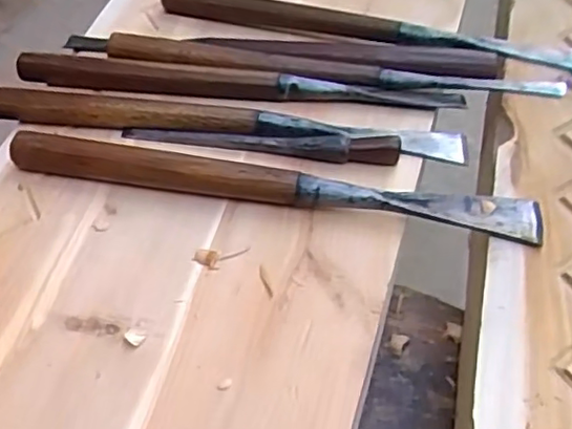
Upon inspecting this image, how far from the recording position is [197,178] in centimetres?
30.6

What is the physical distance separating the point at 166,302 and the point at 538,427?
5.81 inches

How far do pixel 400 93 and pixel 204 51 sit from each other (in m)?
0.11

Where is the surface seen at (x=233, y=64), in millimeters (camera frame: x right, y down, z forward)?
(-30, -85, 367)

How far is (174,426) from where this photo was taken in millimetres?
235

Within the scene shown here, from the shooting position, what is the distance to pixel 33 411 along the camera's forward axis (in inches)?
9.40

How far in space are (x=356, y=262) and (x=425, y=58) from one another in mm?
143

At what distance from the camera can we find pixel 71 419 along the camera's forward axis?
0.24 m

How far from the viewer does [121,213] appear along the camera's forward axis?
0.31 meters

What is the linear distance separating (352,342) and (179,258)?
85mm

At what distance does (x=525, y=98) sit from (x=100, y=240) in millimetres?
231

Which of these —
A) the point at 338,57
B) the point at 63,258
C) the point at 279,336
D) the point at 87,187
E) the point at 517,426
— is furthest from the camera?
the point at 338,57

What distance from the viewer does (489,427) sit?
229 mm

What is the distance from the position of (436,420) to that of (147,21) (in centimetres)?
30.9

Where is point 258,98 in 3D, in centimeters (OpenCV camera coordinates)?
(-1.5, -6.5, 36.3)

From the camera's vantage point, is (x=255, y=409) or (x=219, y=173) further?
(x=219, y=173)

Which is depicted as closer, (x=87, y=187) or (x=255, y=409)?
(x=255, y=409)

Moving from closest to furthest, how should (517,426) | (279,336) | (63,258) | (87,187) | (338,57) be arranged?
(517,426) < (279,336) < (63,258) < (87,187) < (338,57)

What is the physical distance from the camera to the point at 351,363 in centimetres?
25.4

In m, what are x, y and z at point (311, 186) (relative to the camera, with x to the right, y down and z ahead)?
(0.011, -0.013, 0.301)

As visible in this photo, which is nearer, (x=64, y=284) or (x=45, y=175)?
(x=64, y=284)

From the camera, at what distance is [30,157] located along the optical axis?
1.043ft

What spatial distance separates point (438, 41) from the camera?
0.38m
